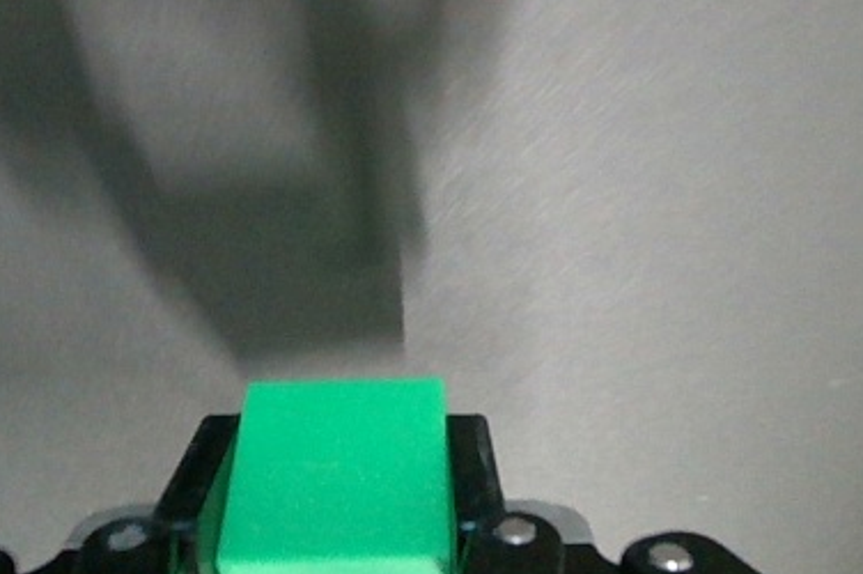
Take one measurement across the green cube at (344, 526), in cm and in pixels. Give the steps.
Physical span: about 3.3 cm
Opposite edges: (221, 526), (453, 526)
Span in the image = 453 - 221 = 232 px
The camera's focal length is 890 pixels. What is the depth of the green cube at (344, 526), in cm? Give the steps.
Depth = focal length * physical span / span in the image = 890 * 3.3 / 232 = 12.7 cm
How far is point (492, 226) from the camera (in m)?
0.163
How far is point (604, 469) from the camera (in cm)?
21.1
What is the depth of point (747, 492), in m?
0.222
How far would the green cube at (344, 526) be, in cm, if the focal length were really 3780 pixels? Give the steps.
Depth = focal length * physical span / span in the image = 3780 * 3.3 / 232 = 53.8 cm
